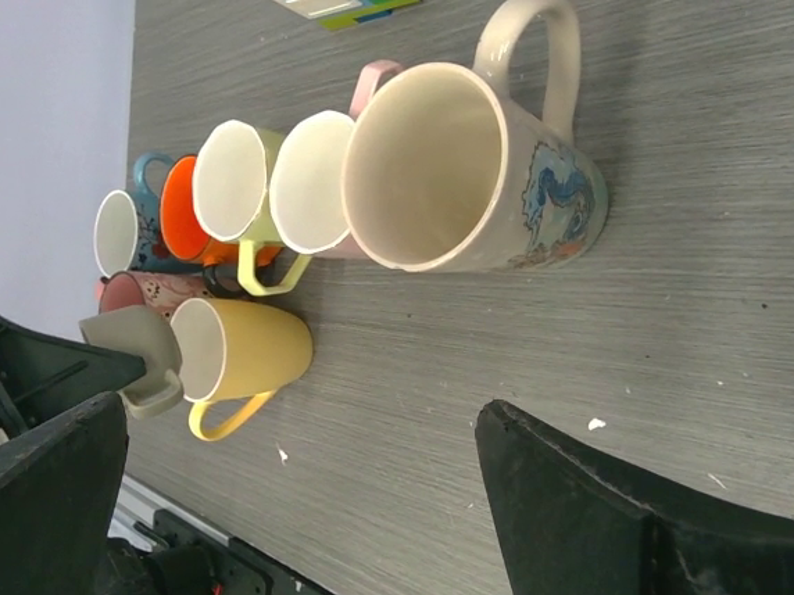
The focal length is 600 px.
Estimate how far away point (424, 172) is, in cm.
32.3
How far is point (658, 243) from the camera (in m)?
0.325
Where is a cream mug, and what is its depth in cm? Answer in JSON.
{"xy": [521, 215], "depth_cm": 26.4}
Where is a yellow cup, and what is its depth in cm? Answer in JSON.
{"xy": [243, 340], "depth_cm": 45.0}
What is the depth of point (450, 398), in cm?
42.0
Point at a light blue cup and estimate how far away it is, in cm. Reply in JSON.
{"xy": [129, 242], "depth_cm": 53.6}
